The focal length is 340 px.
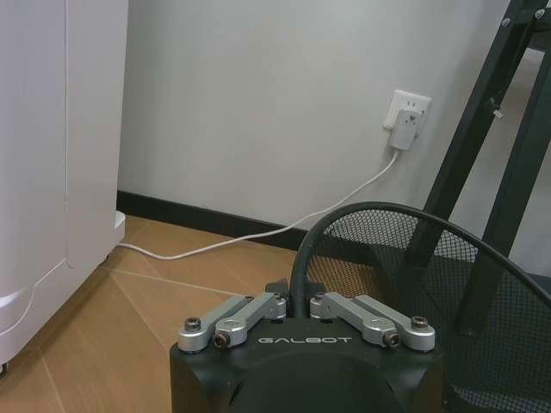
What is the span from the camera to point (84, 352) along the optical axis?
18.46 inches

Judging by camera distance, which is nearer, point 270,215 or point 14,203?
point 14,203

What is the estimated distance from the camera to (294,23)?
2.298 feet

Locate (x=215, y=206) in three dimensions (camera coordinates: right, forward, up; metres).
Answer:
(-0.155, 0.856, 0.009)

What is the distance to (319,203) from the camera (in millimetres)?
847

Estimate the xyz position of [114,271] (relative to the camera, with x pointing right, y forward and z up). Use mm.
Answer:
(-311, 643, -116)

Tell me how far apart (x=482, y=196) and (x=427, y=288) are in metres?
0.319

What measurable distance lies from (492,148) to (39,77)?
86.5 centimetres

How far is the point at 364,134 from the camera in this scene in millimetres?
782

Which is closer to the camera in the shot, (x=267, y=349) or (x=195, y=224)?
(x=267, y=349)

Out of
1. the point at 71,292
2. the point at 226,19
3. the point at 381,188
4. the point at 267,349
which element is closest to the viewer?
the point at 267,349

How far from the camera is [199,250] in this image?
77.3 centimetres

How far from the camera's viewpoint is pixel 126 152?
808 millimetres

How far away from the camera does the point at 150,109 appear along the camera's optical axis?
2.527 ft

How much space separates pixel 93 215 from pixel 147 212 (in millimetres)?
359

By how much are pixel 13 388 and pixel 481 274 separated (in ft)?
2.185

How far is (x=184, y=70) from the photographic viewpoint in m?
0.738

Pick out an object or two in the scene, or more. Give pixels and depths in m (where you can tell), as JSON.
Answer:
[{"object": "wall socket", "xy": [411, 101], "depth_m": 0.744}, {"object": "bin", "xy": [405, 259], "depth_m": 0.759}, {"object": "white cable", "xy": [259, 235]}]
